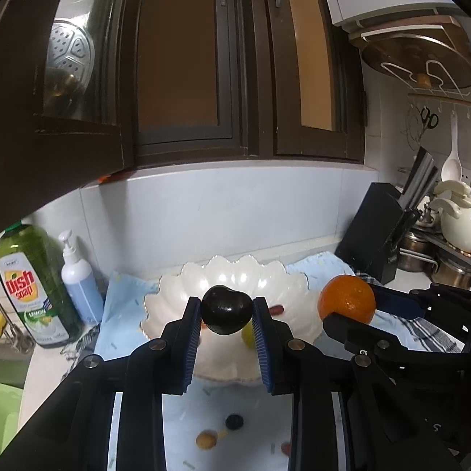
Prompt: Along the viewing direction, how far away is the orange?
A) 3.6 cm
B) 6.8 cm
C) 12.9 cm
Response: C) 12.9 cm

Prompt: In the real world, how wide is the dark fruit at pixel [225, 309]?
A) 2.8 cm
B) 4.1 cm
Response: A) 2.8 cm

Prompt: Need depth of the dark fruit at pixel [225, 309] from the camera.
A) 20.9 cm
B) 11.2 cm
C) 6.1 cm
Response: B) 11.2 cm

